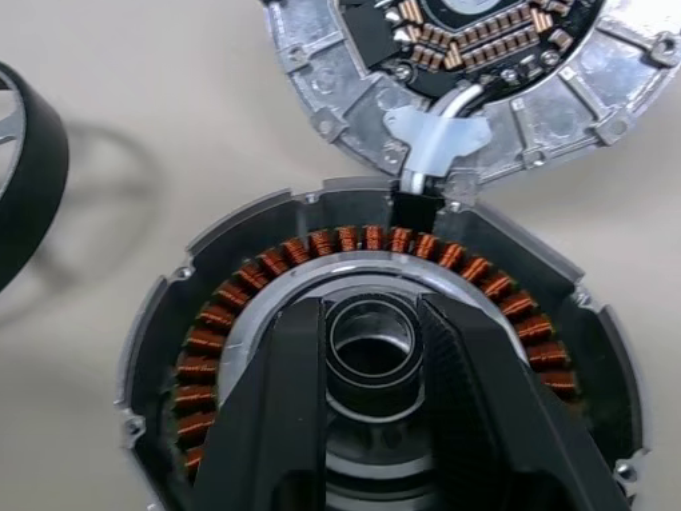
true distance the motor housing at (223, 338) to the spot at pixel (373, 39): 7.3 cm
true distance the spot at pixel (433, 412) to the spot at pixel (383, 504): 1.7 cm
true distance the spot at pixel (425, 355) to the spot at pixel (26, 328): 10.5 cm
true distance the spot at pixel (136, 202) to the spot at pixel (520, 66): 11.3 cm
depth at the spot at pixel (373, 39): 11.7 cm
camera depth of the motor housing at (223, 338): 10.3 cm
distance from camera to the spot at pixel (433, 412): 8.6 cm
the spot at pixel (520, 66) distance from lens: 11.6 cm
